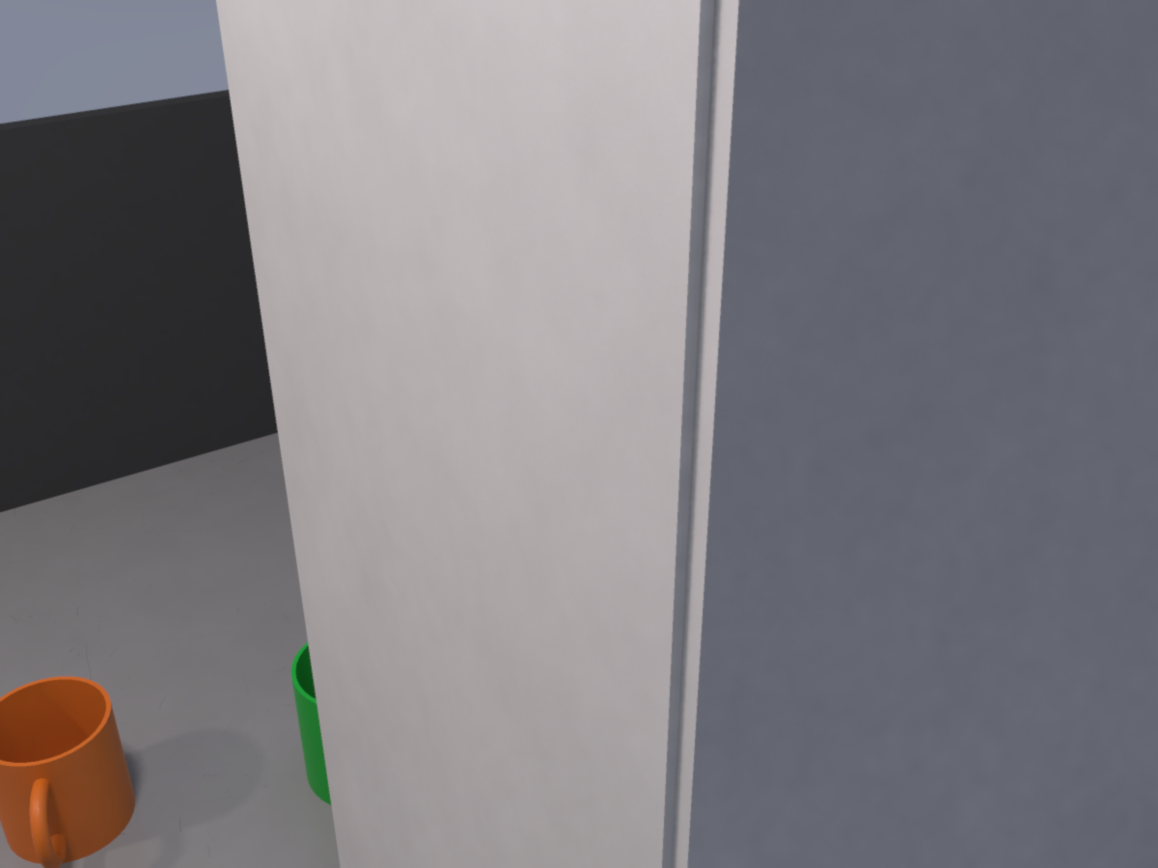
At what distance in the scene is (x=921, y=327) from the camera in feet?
1.036

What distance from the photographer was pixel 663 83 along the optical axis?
266 millimetres

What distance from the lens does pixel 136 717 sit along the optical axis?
93.2 cm

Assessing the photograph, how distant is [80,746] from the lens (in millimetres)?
783

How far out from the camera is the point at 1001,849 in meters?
0.475

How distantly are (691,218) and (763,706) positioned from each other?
15.0 centimetres

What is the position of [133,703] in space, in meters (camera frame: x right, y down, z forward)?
(-0.338, 0.205, 0.945)

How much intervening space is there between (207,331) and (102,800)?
524 millimetres

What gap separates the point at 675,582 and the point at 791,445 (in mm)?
46

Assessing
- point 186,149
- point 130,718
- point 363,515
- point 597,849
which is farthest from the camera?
point 186,149

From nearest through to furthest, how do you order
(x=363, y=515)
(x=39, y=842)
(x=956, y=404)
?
(x=956, y=404) < (x=363, y=515) < (x=39, y=842)

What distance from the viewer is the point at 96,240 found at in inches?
43.82

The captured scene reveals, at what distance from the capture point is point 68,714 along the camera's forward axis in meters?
0.853

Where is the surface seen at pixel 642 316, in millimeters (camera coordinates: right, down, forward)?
(15, -28, 299)

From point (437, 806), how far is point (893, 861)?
0.219 metres

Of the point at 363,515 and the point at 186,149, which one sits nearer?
the point at 363,515

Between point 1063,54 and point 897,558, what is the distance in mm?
141

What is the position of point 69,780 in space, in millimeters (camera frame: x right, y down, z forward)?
(-321, 219, 786)

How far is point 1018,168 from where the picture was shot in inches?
12.16

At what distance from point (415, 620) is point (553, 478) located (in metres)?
0.177

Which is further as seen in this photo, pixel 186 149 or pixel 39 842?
pixel 186 149

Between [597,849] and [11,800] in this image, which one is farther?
[11,800]

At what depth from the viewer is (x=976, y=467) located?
0.356 meters
